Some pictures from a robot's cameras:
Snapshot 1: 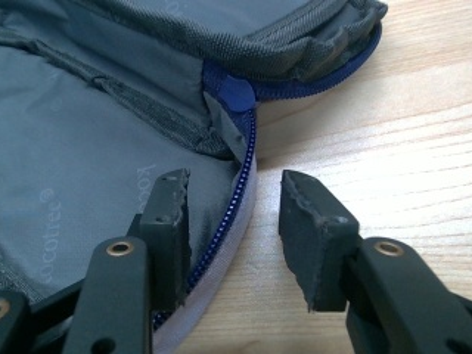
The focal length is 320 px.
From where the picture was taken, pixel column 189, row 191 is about 0.115 m away.
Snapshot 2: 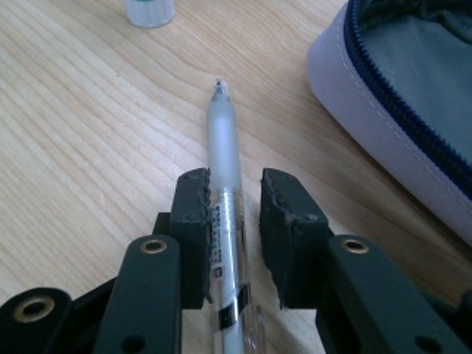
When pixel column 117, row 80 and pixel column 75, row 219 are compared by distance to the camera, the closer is pixel column 75, row 219.
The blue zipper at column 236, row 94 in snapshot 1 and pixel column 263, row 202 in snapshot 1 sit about 0.047 m from each other.
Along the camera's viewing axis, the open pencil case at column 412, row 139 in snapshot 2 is 0.087 m out.
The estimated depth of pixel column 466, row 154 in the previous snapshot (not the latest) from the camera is 0.130 m.
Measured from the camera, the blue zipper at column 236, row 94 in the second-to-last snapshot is 0.102 m away.
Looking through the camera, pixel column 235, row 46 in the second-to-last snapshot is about 0.088 m away.
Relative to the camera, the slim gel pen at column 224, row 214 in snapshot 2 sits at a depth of 0.090 m.
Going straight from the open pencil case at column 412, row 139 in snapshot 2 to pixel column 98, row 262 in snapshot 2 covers 0.100 m.
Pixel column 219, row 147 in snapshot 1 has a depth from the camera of 0.120 m.
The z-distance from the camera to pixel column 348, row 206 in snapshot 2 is 0.119 m.
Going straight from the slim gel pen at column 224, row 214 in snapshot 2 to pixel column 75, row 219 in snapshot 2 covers 0.056 m.
